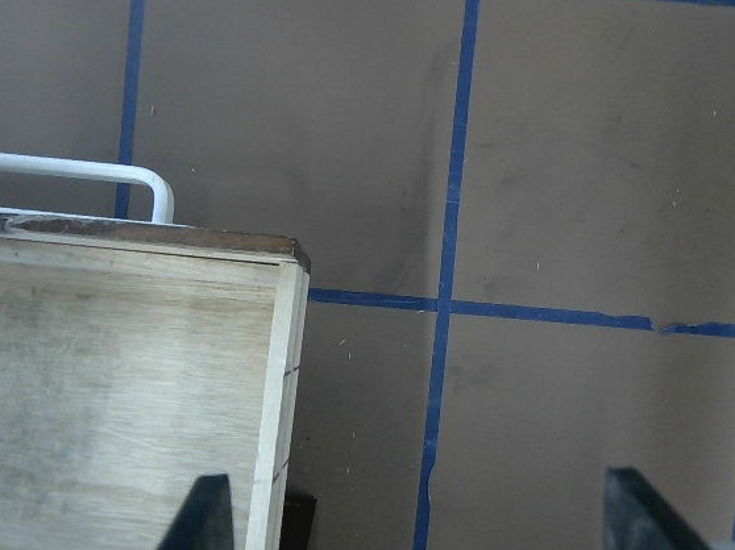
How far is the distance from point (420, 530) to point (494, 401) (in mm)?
112

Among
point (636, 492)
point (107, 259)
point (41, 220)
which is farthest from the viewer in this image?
point (107, 259)

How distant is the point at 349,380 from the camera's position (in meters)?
0.46

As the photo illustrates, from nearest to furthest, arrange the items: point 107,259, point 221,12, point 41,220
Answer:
point 41,220, point 107,259, point 221,12

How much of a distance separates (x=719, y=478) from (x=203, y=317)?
392 millimetres

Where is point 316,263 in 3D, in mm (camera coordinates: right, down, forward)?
(-37, -8, 449)

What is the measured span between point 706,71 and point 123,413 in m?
0.45

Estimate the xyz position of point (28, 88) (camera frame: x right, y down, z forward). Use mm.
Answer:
(-248, -137, 443)

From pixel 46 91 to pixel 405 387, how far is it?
341mm

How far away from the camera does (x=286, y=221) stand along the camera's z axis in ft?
1.47

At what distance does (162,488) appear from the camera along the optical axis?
341 millimetres

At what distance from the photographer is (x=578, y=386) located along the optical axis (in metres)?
0.45

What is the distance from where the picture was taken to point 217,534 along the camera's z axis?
13.3 centimetres

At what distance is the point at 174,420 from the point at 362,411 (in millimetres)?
154

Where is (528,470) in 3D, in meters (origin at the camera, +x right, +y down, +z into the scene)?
(0.120, 0.145, 0.457)

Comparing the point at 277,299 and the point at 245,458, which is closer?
the point at 277,299

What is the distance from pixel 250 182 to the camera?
1.461ft

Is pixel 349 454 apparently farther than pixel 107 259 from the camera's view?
Yes

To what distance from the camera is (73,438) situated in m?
0.34

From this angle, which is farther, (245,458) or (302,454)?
(302,454)

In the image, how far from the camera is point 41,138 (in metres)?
0.45

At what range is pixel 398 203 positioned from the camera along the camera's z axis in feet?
1.46

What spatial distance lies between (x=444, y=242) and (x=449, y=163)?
5.7 cm
